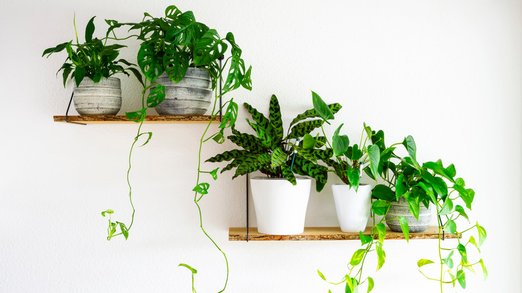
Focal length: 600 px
In this image, the depth of the white ceramic pot @ <280, 205> is roughly 1.8 m.
The white ceramic pot @ <280, 205> has a width of 0.2 m.
The speckled gray pot @ <186, 93> measures 0.2 m across.
